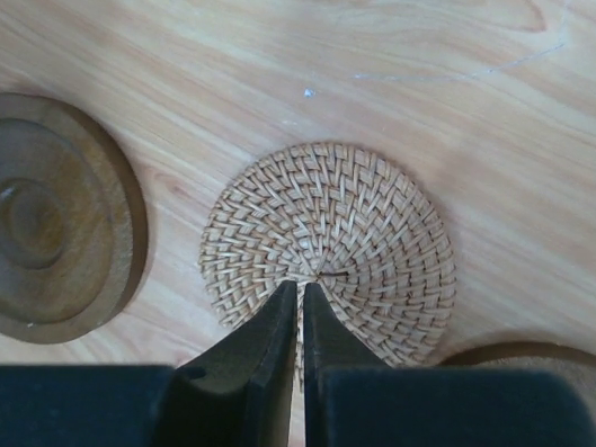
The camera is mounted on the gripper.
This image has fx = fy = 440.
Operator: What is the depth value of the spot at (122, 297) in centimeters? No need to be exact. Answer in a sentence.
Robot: I'd say 19 cm.
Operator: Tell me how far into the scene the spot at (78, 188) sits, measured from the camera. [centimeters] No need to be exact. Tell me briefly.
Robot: Estimated at 18 cm.
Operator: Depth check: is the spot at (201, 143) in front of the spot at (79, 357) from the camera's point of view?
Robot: Yes.
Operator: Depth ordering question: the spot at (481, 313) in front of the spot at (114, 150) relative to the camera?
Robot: Yes.
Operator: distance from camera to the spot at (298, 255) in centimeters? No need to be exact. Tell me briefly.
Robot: Close to 17 cm.
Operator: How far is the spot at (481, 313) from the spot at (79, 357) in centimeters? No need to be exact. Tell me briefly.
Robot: Estimated: 18 cm.
